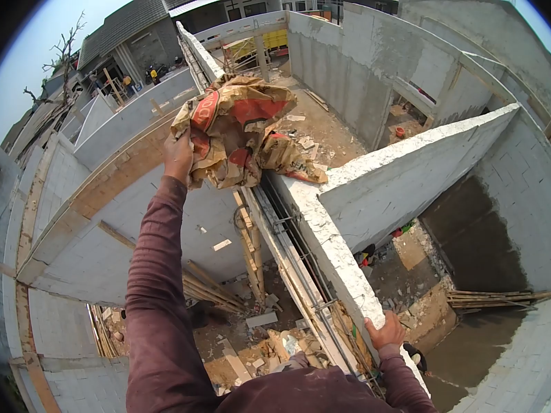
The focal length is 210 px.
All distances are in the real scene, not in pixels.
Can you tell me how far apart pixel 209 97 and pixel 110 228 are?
164.5 centimetres

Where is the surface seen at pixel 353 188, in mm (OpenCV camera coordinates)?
(296, -72, 765)

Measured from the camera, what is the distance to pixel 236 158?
2.288 ft

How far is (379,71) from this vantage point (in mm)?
3985

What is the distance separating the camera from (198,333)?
4143mm

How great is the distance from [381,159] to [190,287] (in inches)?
113.55

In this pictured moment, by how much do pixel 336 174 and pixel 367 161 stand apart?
0.463 ft

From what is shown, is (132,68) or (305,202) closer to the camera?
(305,202)

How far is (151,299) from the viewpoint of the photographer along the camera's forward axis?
268 mm

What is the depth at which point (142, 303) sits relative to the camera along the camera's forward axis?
0.252 meters

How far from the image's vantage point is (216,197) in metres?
1.967

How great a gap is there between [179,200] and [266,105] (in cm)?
35.9

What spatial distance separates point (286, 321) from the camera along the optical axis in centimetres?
401.4

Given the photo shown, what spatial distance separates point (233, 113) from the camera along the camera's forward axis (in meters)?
0.472

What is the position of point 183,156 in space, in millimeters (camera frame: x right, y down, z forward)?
(-173, -96, 367)

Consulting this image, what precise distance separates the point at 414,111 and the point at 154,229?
33.990 feet

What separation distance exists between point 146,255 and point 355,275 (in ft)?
1.777

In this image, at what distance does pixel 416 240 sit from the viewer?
14.631 ft

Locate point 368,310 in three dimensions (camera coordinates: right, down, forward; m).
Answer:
(0.267, 0.298, 0.515)
